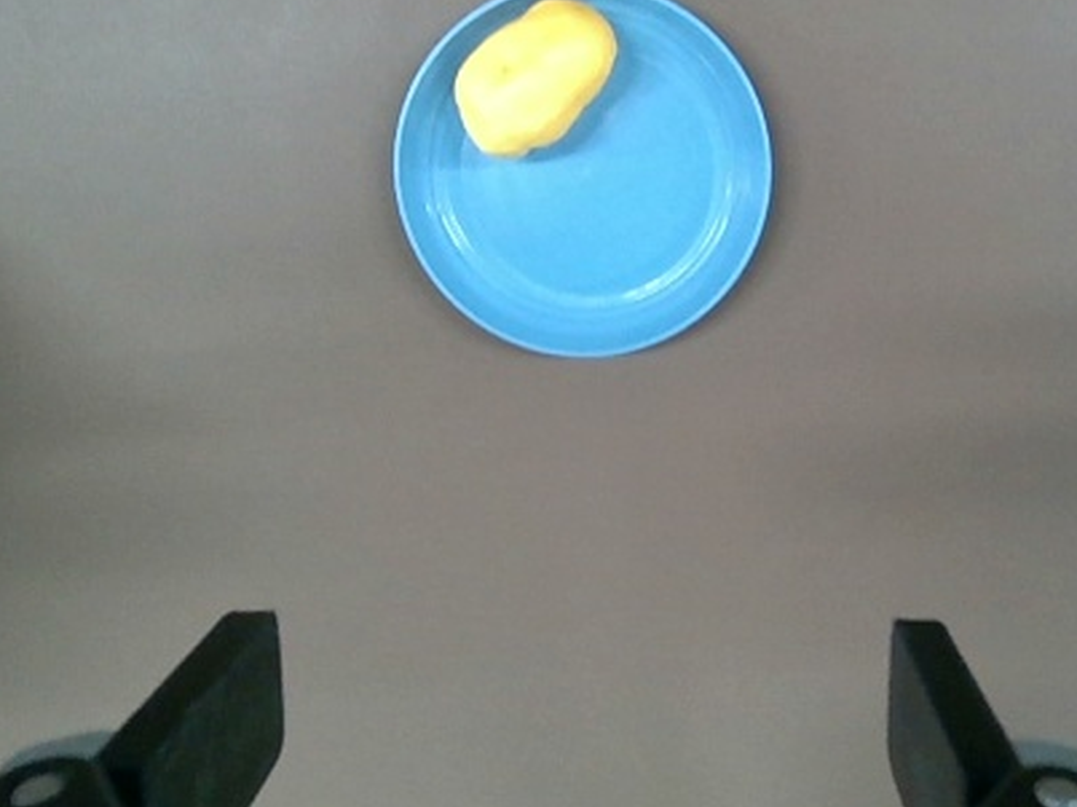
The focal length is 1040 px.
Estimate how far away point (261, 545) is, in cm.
60.3
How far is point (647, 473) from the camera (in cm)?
59.1
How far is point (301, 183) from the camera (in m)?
0.574
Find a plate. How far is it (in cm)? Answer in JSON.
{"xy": [593, 245], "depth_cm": 56.8}
